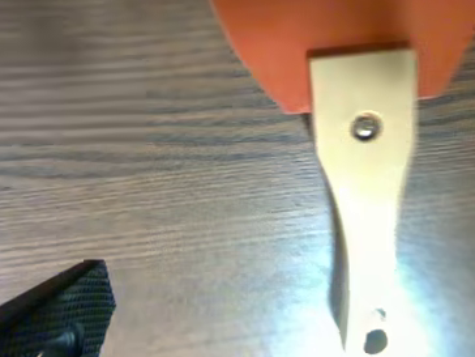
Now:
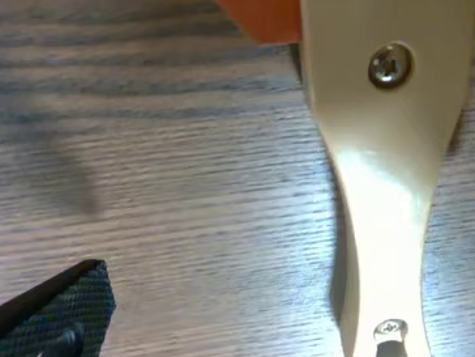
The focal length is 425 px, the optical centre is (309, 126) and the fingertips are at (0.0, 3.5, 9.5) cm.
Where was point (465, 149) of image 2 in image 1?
[421, 184]
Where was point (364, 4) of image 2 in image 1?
[349, 90]
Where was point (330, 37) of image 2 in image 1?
[330, 109]
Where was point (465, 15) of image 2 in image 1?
[409, 95]
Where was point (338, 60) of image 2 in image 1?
[335, 123]
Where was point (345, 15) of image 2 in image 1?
[338, 96]
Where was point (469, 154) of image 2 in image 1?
[424, 188]
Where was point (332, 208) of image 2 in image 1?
[333, 229]
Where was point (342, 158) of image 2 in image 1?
[338, 189]
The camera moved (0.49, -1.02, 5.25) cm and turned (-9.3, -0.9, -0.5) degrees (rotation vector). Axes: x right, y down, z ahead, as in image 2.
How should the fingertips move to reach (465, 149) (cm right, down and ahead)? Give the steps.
Match in image 1: (421, 184)
Lens distortion: small
With the camera's turn undone = (421, 184) rotated by (9.3, 0.9, 0.5) degrees = (427, 116)
Disparity in x = 427 - 465 = -38 px
Pixels from centre = 427 - 309 = 118 px
Depth = (focal length * move right - pixels from centre * move ahead) / disparity = (425 * 0.49 - 118 * 5.25) / (-38) = (208.25 - 619.5) / (-38) = -411.25 / (-38) = 10.8 cm
Right of the camera = (x - centre x) * depth / focal length = (465 - 309) * 10.8 / 425 = 4.0 cm
Down from the camera = (y - centre y) * depth / focal length = (149 - 126) * 10.8 / 425 = 0.6 cm
From the fingertips = (right, down, depth) - fingertips = (4.0, 0.6, 10.8) - (0.0, 3.5, 9.5) = (4.0, -2.9, 1.3) cm
Between the fingers? no
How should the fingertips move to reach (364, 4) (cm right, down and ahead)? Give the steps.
Match in image 1: (349, 90)
Lens distortion: small
With the camera's turn undone = (349, 90) rotated by (9.3, 0.9, 0.5) degrees = (358, 19)
Disparity in y = 19 - 4 = 15 px
Pixels from centre = 19 - 126 = -107 px
Depth = (focal length * move down - pixels from centre * move ahead) / disparity = (425 * (-1.02) - (-107) * 5.25) / 15 = (-433.5 - (-561.75)) / 15 = 128.25 / 15 = 8.6 cm
Right of the camera = (x - centre x) * depth / focal length = (364 - 309) * 8.6 / 425 = 1.1 cm
Down from the camera = (y - centre y) * depth / focal length = (4 - 126) * 8.6 / 425 = -2.5 cm
From the fingertips = (right, down, depth) - fingertips = (1.1, -2.5, 8.6) - (0.0, 3.5, 9.5) = (1.1, -6.0, -0.9) cm
Between the fingers? no
